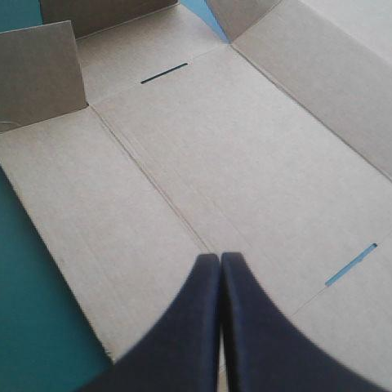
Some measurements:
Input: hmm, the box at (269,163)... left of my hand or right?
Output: right
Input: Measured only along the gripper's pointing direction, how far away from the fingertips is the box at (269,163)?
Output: about 0.256m
